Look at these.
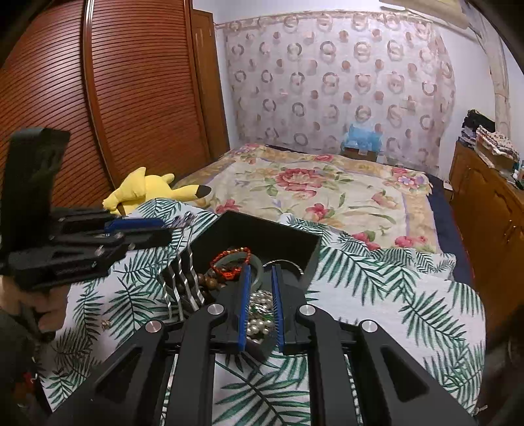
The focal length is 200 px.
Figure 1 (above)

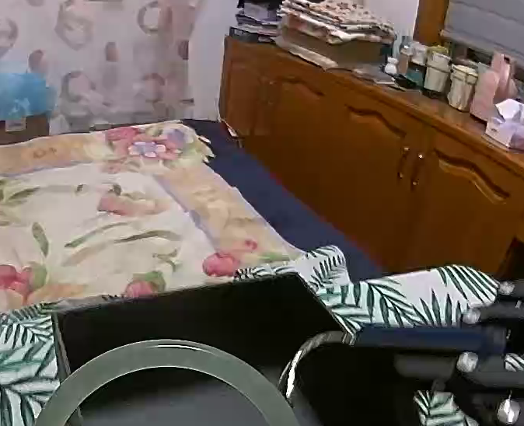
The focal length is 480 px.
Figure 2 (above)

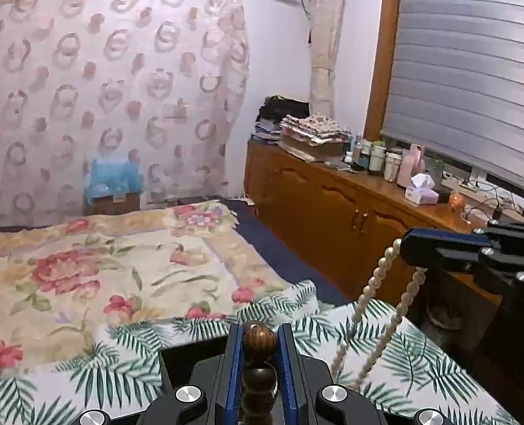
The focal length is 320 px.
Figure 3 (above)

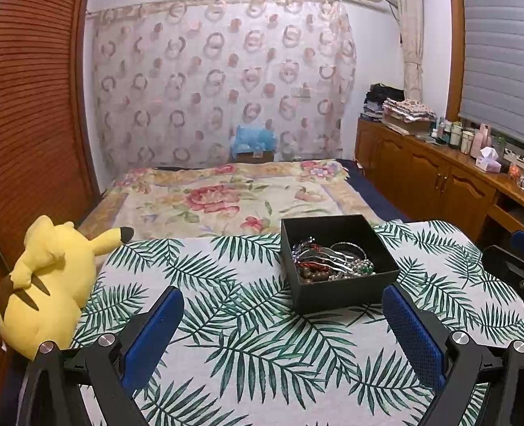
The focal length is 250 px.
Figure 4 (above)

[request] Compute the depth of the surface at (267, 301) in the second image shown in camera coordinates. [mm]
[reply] 246
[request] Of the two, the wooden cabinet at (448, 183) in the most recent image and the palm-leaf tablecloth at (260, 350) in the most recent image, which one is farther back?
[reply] wooden cabinet
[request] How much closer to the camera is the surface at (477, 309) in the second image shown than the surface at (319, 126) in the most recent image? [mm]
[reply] 1903
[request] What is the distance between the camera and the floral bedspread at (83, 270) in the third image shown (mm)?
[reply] 942
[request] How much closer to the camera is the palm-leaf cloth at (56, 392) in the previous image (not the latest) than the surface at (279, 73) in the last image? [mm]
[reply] 1597
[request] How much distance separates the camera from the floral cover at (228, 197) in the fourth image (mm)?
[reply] 1177
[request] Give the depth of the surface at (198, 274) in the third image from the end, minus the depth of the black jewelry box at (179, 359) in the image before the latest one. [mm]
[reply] 518
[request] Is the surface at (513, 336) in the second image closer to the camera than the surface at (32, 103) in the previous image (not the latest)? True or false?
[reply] True.
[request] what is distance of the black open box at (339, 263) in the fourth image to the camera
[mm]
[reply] 315
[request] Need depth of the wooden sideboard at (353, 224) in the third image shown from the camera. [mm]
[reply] 1555
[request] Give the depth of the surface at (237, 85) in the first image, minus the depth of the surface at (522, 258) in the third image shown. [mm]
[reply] 1743
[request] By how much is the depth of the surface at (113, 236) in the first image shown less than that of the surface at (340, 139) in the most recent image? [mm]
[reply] 2018
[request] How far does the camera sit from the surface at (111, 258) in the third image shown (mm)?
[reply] 1036
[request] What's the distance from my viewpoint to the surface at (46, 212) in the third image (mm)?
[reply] 1690
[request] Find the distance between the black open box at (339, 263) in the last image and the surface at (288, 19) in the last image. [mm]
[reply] 2122
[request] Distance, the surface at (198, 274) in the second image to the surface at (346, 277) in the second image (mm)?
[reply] 255
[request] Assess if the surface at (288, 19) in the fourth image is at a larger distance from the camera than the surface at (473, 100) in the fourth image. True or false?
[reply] True.
